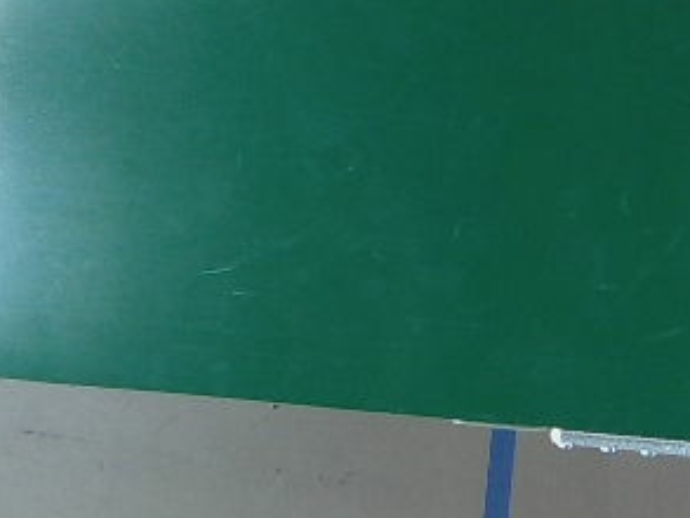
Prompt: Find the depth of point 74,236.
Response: Roughly 37.6 cm.

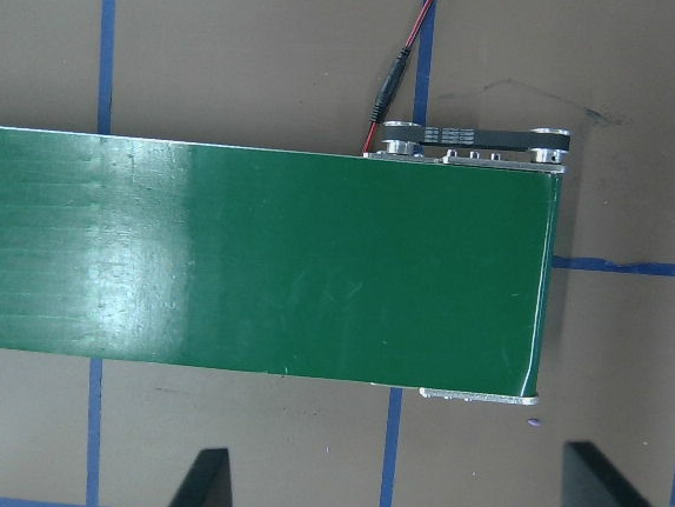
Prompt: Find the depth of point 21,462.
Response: Roughly 46.1 cm.

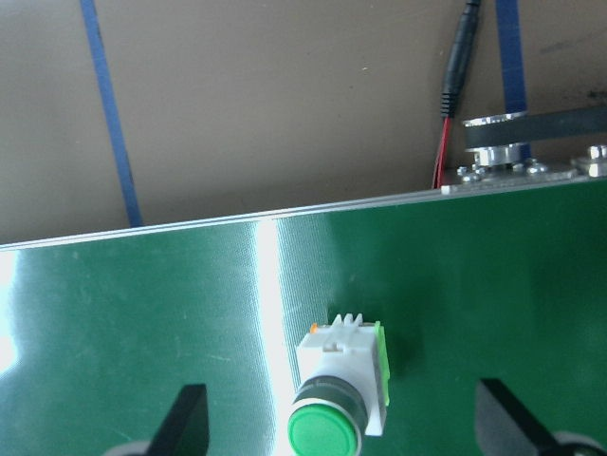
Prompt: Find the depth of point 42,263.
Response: Roughly 24.9 cm.

